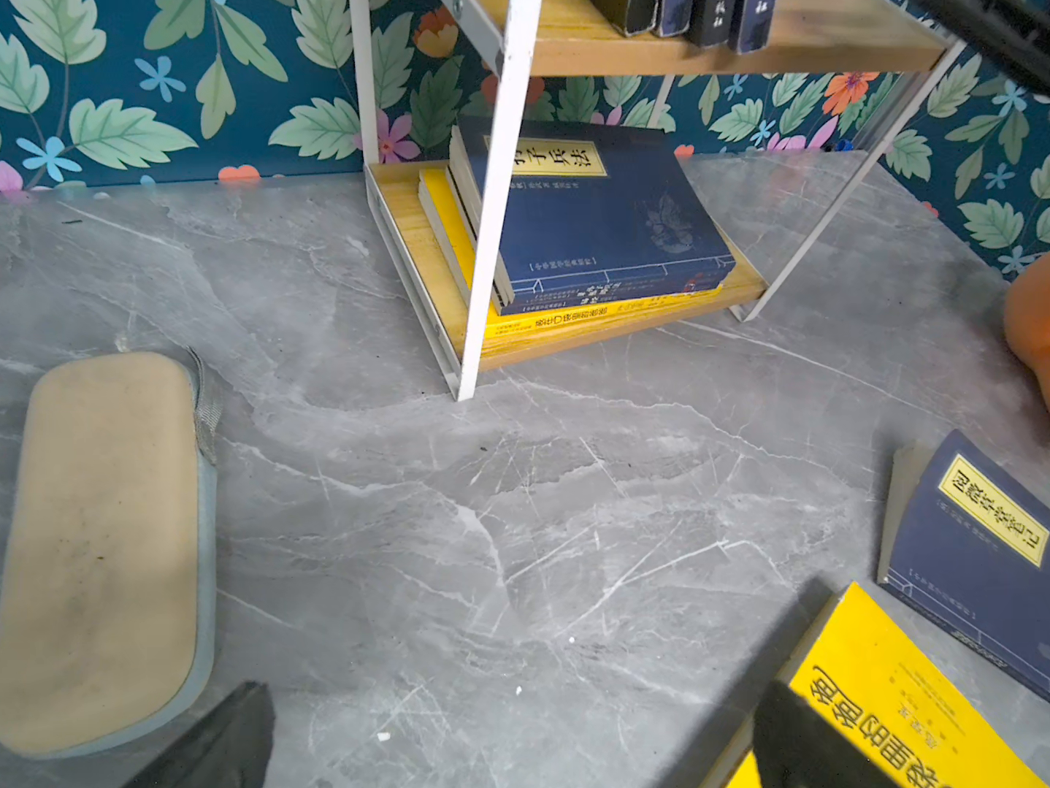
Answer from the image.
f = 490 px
At what distance from the camera does the navy book @ (984, 561) appear, in m? Roughly is fine. Leave out the unit.
0.35
How long is the beige oblong case, measured along its longest visible side, in m? Roughly is fine. Leave out the unit.
0.17
depth of the yellow book @ (858, 670)
I need it in m. Roughly is fine. Leave out the unit.
0.29
